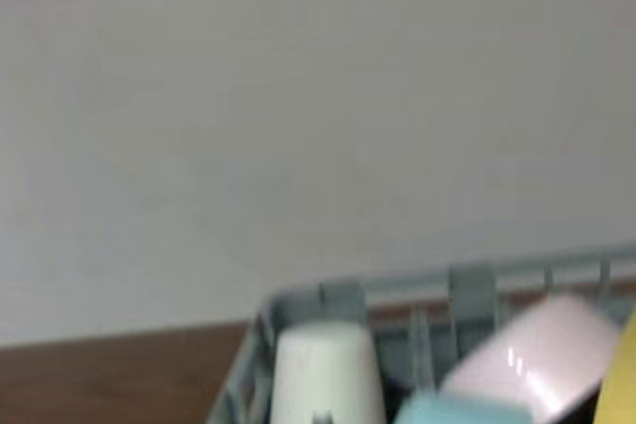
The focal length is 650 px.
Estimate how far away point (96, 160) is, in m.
0.630
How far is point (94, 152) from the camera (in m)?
0.628
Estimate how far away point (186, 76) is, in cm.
59.5
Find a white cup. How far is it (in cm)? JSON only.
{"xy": [327, 365], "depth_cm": 35.8}
